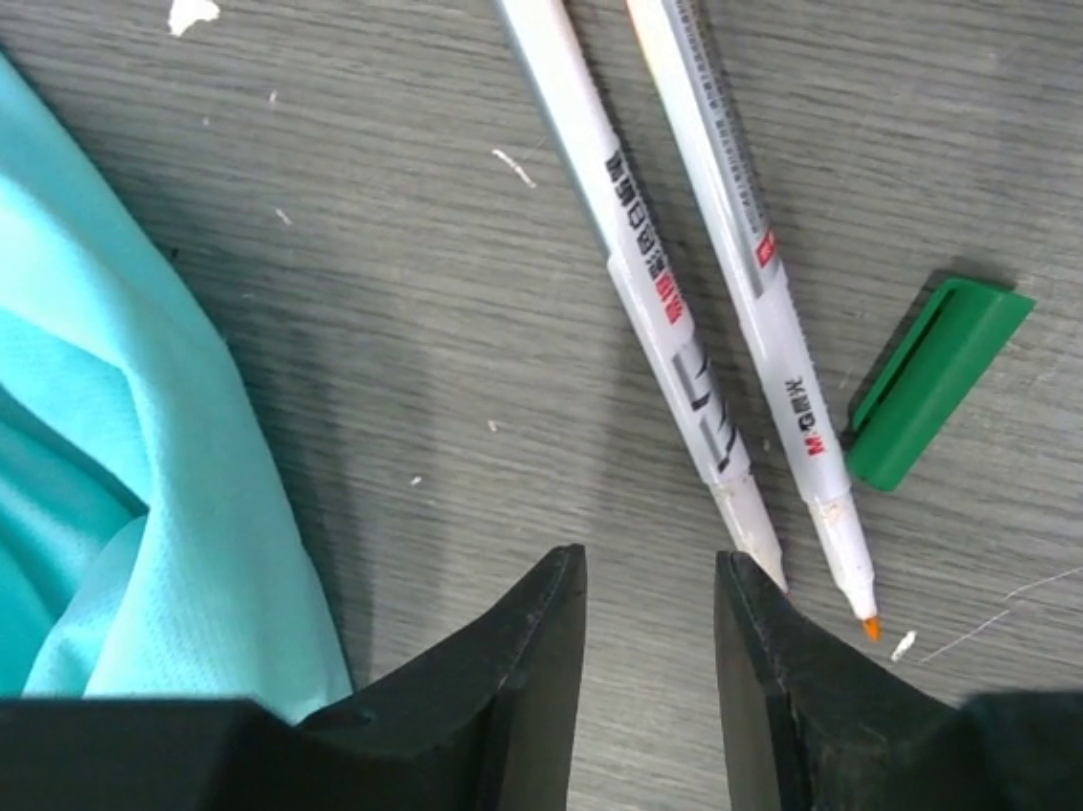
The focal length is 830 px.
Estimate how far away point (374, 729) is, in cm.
6.9
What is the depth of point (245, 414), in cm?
16.4
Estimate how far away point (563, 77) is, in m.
0.13
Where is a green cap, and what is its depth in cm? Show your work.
Location: (972, 314)
Opposite edges: (851, 473), (994, 286)
Apparent span = sqrt((994 - 851)^2 + (473 - 286)^2) = 235 px
True span: about 4.1 cm
Depth = focal length * true span / apparent span = 830 * 4.1 / 235 = 14.5 cm
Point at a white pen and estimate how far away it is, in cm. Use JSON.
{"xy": [544, 43], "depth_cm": 13.2}
